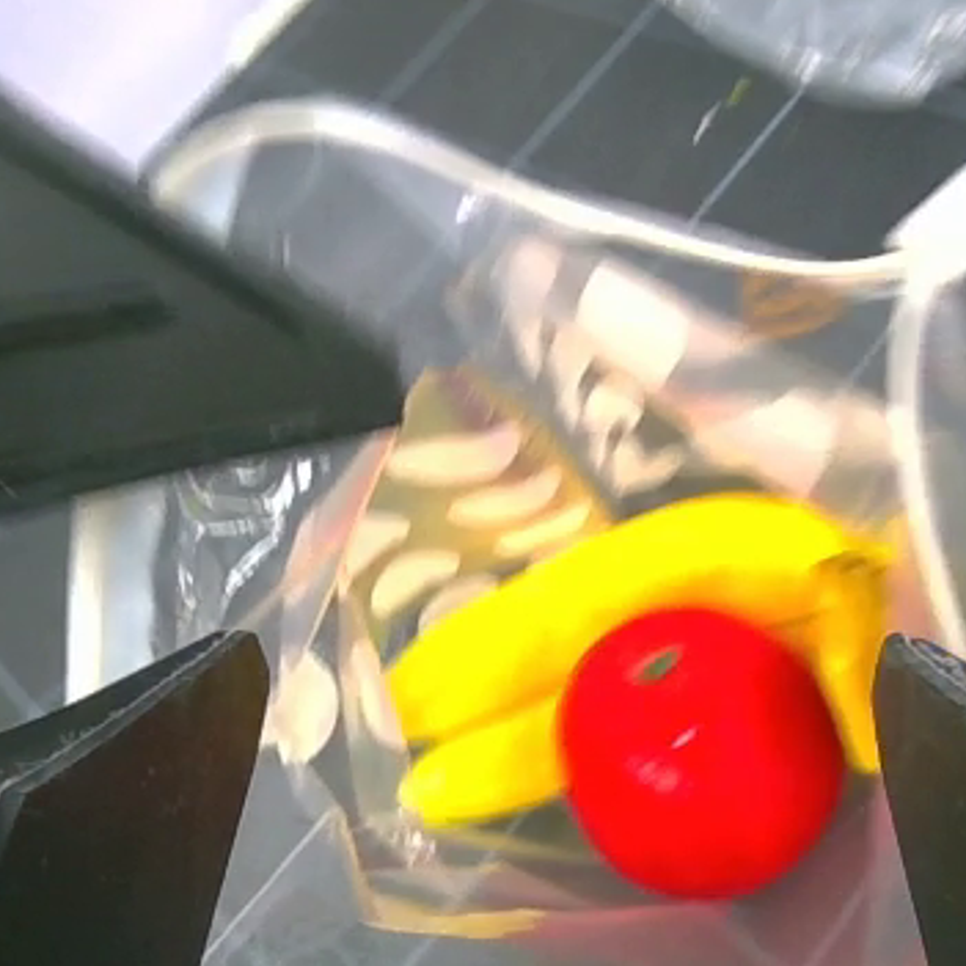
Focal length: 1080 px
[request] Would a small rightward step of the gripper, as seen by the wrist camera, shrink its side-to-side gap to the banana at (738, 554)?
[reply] Yes.
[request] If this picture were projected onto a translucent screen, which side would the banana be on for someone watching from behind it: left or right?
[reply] Left.
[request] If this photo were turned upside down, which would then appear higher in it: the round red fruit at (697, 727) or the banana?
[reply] The round red fruit.
